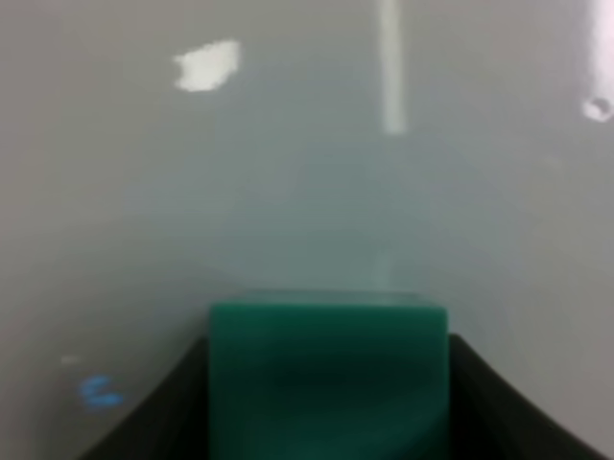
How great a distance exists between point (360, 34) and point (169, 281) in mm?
68

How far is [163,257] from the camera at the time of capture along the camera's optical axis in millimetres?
128

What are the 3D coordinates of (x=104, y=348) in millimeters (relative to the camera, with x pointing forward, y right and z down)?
(129, -45, 25)

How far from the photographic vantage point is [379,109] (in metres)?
0.128

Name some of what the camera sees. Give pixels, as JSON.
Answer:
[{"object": "cube", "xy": [328, 375]}]

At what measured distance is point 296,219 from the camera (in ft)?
0.422

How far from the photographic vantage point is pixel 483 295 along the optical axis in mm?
133

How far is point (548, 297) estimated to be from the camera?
5.27 inches

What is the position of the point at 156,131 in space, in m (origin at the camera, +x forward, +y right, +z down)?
(0.126, -0.032, -0.022)

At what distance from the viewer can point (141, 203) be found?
12.7 cm

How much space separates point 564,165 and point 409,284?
0.145ft

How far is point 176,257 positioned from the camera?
0.420 feet

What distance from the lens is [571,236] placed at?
133 mm

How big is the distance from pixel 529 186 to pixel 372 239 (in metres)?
0.037

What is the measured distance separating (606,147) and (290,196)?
7.3 cm
